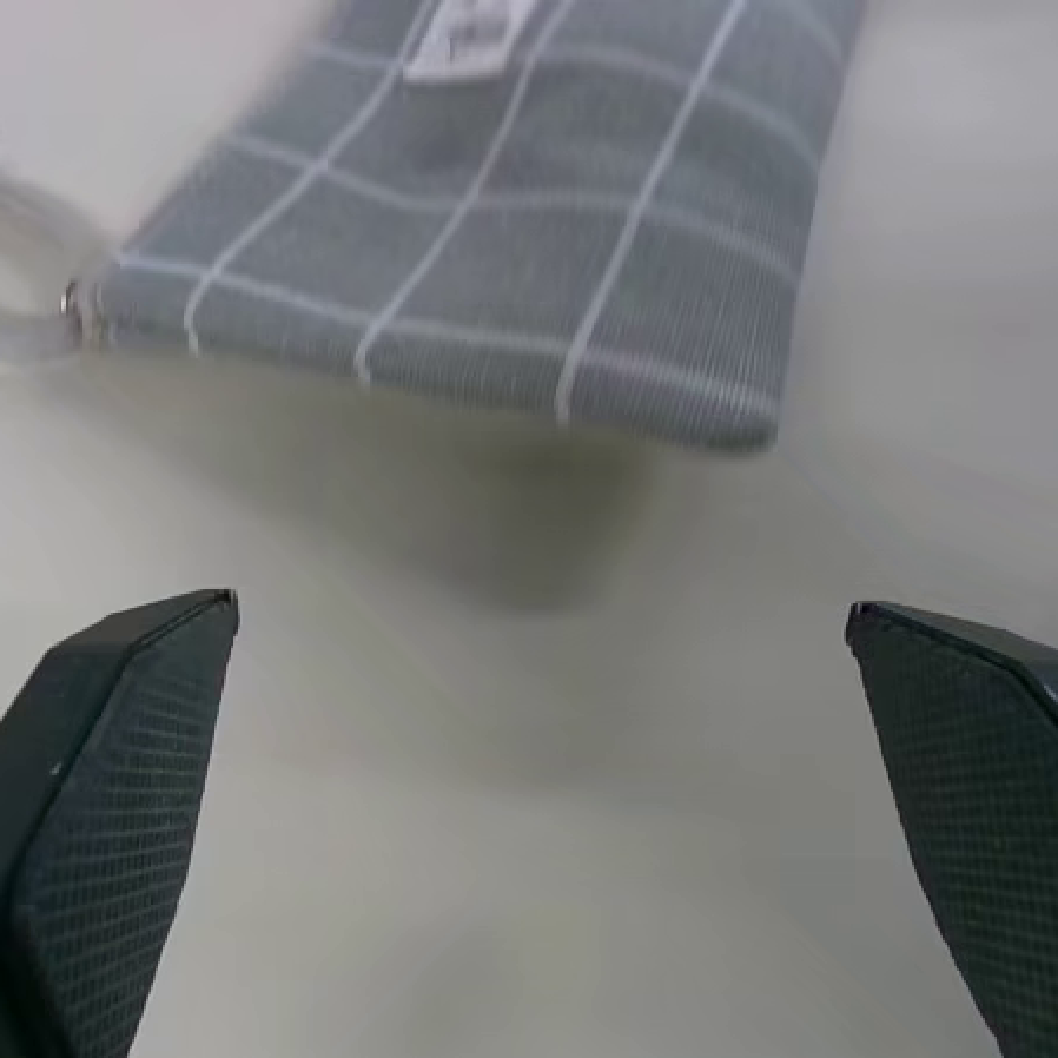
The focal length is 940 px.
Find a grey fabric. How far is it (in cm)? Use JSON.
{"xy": [564, 236], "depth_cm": 16.6}
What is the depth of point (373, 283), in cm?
17.4
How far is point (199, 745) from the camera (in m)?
0.09
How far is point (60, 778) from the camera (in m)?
0.06
